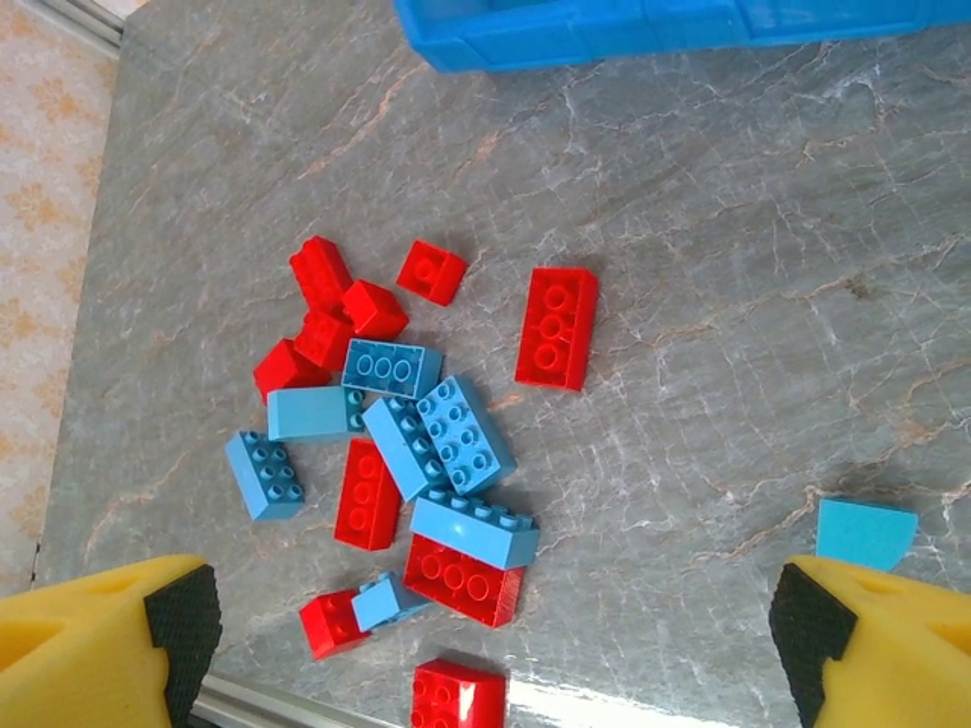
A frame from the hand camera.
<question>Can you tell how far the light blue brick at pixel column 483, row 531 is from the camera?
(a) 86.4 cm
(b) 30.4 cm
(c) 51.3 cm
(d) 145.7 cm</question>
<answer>b</answer>
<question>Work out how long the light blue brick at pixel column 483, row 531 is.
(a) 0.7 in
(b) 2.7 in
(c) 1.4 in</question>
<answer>b</answer>
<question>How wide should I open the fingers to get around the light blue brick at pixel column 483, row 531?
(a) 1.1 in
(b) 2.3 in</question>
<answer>a</answer>
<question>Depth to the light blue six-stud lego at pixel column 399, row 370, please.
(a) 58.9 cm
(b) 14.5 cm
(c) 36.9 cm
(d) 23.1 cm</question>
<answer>c</answer>
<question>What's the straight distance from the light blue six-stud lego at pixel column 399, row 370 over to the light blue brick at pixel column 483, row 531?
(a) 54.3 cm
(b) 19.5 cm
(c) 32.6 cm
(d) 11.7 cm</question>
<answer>d</answer>
